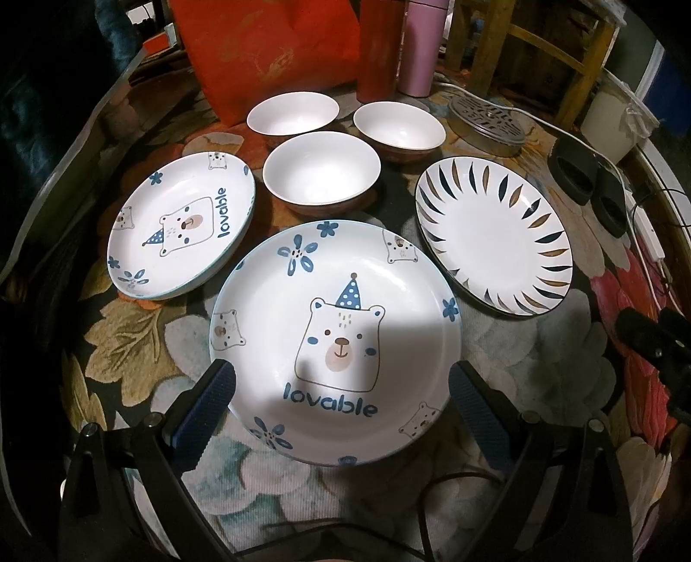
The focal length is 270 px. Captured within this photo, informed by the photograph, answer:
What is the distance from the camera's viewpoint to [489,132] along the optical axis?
0.952 ft

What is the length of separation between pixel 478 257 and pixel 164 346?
320 mm

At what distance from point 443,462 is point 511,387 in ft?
0.302

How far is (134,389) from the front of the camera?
18.4cm

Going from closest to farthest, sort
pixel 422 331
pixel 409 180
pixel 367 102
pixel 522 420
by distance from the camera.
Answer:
1. pixel 522 420
2. pixel 422 331
3. pixel 409 180
4. pixel 367 102

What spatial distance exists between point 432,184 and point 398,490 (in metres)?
0.294

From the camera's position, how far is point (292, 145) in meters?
0.244

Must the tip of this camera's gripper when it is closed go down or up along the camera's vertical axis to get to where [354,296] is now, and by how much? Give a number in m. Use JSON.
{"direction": "up", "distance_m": 0.028}

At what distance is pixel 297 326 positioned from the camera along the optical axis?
20.9cm

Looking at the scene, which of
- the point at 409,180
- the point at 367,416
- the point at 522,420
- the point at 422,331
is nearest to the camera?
the point at 522,420

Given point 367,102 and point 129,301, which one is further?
point 367,102

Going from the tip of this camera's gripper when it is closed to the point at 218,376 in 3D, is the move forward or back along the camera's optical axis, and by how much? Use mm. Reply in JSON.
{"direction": "back", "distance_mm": 41}

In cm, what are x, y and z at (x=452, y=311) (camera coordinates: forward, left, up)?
(18.8, -8.1, -1.8)

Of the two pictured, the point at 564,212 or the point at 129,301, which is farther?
the point at 564,212

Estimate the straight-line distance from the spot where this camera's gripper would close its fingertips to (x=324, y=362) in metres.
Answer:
0.073

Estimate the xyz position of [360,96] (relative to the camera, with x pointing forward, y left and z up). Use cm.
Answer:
(35.2, -2.6, 31.3)

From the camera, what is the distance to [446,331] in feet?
0.620

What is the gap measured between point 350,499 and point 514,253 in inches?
11.27

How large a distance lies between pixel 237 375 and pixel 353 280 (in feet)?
0.401

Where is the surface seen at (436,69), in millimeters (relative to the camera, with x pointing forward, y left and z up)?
(462, -228, 541)

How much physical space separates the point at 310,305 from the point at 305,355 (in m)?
0.041

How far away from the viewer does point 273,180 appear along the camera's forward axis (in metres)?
0.231

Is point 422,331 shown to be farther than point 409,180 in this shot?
No

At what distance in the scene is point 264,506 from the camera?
0.154 m

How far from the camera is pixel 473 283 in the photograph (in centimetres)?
22.6

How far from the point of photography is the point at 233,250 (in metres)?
0.212

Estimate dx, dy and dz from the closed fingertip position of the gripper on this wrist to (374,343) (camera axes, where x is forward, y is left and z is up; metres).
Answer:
(0.074, -0.024, -0.008)
